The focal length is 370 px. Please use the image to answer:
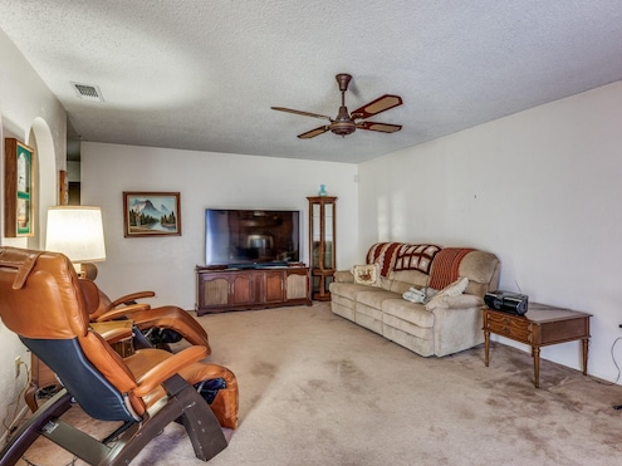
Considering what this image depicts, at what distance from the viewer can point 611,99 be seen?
3.09 meters

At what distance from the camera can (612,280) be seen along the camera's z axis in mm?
3118

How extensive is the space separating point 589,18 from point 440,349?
9.32 feet

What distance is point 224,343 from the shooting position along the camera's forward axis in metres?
4.10

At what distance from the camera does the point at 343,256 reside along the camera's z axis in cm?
687

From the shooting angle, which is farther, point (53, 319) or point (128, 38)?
point (128, 38)

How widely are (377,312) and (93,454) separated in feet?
10.1

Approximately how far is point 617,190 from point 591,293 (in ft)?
3.01

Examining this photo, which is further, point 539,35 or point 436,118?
point 436,118

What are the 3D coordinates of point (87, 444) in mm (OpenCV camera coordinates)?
(-1118, 1055, 1874)

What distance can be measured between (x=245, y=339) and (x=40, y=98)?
2.97m

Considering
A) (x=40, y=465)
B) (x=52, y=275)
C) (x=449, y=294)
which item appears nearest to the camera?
(x=52, y=275)

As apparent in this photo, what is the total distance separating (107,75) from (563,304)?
14.7 ft

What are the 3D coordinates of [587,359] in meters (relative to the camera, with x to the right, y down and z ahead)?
(2.43, 1.11, 3.25)

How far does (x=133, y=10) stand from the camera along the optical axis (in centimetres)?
206

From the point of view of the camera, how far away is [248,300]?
5549 millimetres

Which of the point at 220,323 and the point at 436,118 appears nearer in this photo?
the point at 436,118

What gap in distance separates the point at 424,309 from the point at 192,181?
12.9ft

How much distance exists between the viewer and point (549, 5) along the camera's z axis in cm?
198

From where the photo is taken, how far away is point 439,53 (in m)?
2.53

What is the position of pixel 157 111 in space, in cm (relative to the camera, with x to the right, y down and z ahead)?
(-160, -127, 385)

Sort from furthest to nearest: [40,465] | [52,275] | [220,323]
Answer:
[220,323], [40,465], [52,275]

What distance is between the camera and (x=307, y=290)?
592 centimetres
